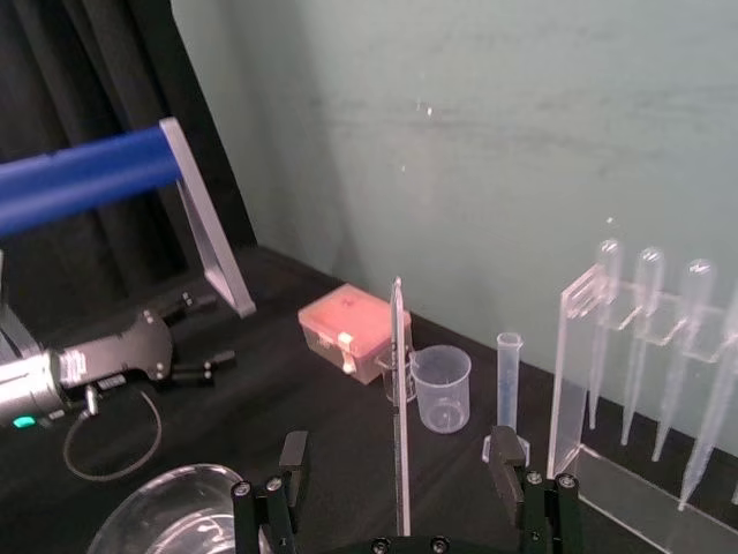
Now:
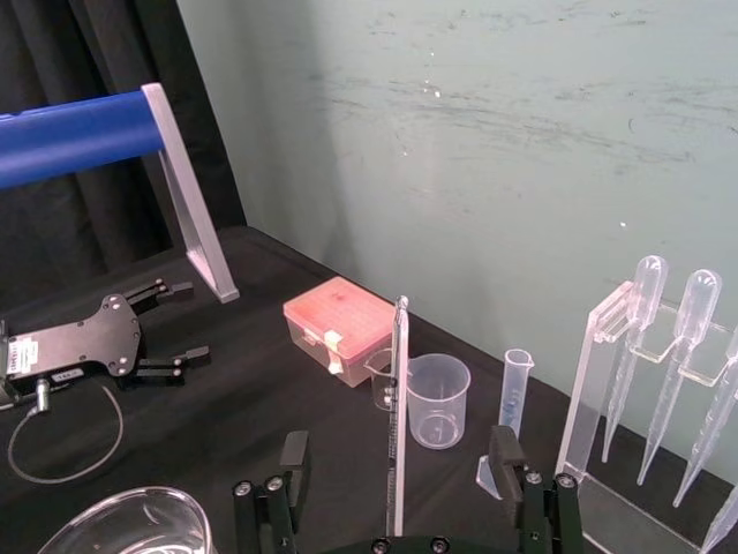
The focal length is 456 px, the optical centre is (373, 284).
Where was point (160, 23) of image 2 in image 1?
[170, 63]
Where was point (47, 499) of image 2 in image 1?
[98, 496]
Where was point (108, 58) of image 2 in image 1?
[124, 98]
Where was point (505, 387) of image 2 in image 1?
[500, 368]
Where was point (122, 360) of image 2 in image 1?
[159, 366]
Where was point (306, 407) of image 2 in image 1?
[324, 404]
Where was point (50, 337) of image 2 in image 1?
[94, 349]
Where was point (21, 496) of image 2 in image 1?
[74, 495]
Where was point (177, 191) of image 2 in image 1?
[194, 215]
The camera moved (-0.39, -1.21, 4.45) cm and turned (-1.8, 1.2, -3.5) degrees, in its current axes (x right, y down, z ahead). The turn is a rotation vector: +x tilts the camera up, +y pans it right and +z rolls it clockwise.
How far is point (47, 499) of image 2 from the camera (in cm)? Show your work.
In image 1: (98, 496)
Lens distortion: small
Corrected for the turn = (98, 496) rotated by (1.8, -1.2, 3.5) degrees = (77, 464)
Disparity in y = 464 - 499 = -35 px
Pixels from centre = 464 - 284 = 180 px
Depth = (focal length * move down - pixels from centre * move ahead) / disparity = (456 * (-1.21) - 180 * 4.45) / (-35) = (-551.76 - 801) / (-35) = -1352.76 / (-35) = 38.7 cm
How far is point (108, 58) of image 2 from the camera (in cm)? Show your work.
In image 1: (124, 98)
Lens distortion: small
Corrected for the turn = (124, 98) rotated by (1.8, -1.2, 3.5) degrees = (120, 63)
Disparity in x = 120 - 108 = 12 px
Pixels from centre = 120 - 373 = -253 px
Depth = (focal length * move right - pixels from centre * move ahead) / disparity = (456 * (-0.39) - (-253) * 4.45) / 12 = (-177.84 - (-1125.85)) / 12 = 948.01 / 12 = 79.0 cm
